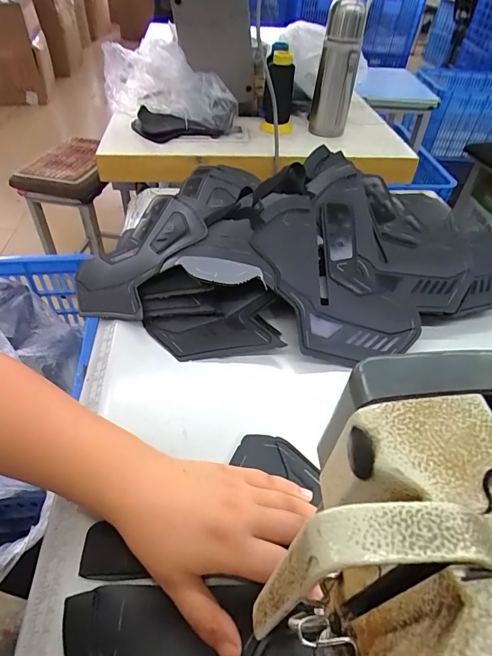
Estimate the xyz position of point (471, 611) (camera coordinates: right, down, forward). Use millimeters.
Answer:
(43, 54, 78)

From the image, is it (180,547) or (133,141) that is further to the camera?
(133,141)

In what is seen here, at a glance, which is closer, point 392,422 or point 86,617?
point 392,422

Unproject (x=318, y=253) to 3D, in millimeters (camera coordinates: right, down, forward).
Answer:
(79, -81, 437)

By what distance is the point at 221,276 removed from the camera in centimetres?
39.4

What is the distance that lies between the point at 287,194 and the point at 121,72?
57.2cm

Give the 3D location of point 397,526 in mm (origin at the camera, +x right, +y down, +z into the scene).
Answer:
(28, 37, 75)

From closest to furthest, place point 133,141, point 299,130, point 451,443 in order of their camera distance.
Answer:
point 451,443 < point 133,141 < point 299,130

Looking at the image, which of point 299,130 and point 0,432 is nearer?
point 0,432

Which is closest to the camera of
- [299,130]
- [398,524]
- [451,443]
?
[398,524]

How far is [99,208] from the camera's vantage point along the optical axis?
1.45 meters

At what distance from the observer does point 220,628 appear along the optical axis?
0.784ft

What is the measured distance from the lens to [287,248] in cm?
42.5

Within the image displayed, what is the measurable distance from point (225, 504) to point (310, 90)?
2.594 ft

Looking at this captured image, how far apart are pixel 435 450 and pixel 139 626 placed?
243mm

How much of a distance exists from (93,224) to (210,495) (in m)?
1.18

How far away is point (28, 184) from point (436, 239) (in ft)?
3.75

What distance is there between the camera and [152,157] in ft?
2.12

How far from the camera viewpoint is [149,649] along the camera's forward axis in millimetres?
242

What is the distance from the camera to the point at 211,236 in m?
0.42

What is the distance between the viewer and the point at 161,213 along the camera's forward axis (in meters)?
0.48

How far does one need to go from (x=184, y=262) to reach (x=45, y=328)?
421 mm

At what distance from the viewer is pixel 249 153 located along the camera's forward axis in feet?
2.18
